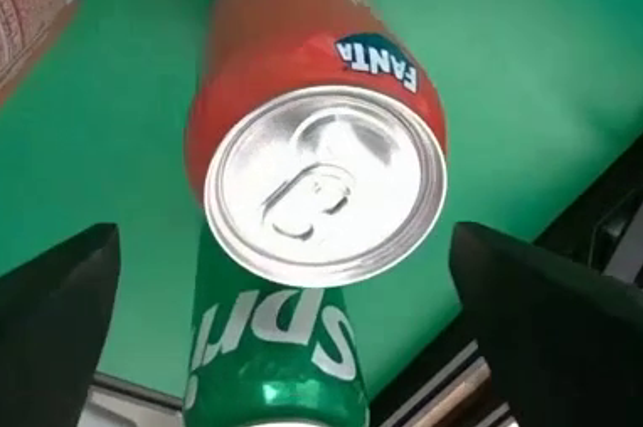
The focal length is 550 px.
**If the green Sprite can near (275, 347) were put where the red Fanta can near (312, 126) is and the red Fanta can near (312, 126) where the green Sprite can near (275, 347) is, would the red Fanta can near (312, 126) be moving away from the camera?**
Yes.

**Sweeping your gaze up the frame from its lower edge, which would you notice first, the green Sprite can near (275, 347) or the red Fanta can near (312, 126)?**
The green Sprite can.

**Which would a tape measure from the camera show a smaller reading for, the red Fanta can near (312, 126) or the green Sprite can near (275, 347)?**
The red Fanta can.

